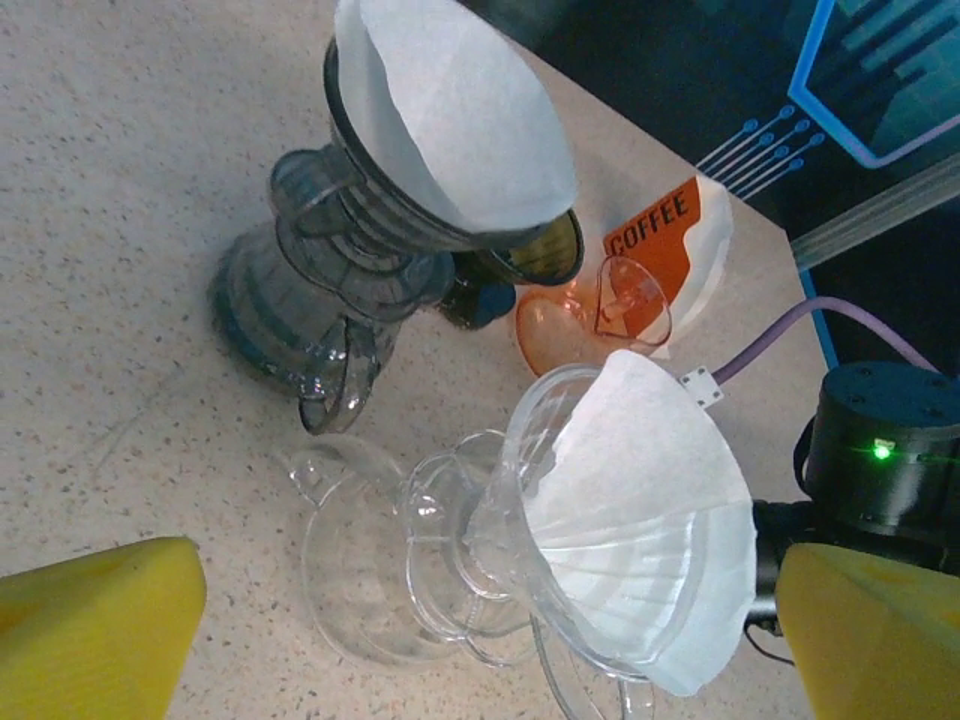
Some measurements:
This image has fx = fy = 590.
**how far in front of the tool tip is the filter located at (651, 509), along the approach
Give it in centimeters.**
11.2 centimeters.

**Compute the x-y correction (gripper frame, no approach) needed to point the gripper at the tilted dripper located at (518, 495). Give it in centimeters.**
Right: 0.8 centimeters; down: 3.2 centimeters.

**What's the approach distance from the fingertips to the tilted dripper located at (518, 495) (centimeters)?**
5.7 centimeters.

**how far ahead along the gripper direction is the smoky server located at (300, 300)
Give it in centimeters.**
19.0 centimeters.

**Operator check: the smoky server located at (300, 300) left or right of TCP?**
Left.

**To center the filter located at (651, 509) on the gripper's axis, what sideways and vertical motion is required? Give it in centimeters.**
Right: 6.5 centimeters; down: 8.5 centimeters.

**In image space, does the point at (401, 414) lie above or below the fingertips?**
Above.

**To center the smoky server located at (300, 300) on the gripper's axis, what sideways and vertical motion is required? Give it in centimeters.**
Left: 9.0 centimeters; down: 2.8 centimeters.

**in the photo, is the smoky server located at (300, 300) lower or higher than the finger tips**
Higher.

